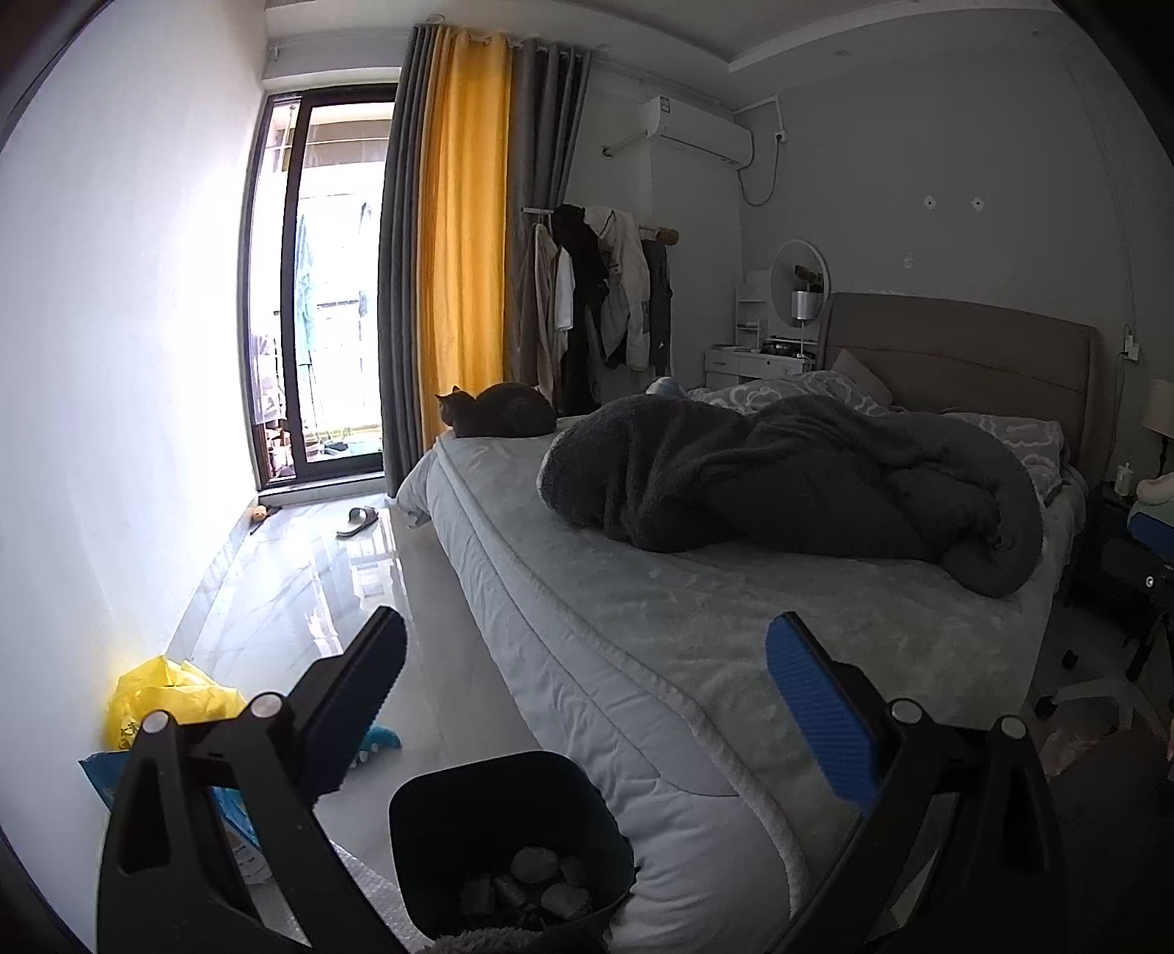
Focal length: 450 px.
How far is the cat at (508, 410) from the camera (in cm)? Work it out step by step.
Actual size: about 34.3 cm
Opposite edges: (440, 410), (554, 410)
Apparent size = 554 - 440 = 114 px
Distance = focal length * actual size / apparent size = 450 * 34.3 / 114 = 135.4 cm
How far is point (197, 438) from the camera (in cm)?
118.0
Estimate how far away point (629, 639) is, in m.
0.422
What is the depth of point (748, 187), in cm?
243.0
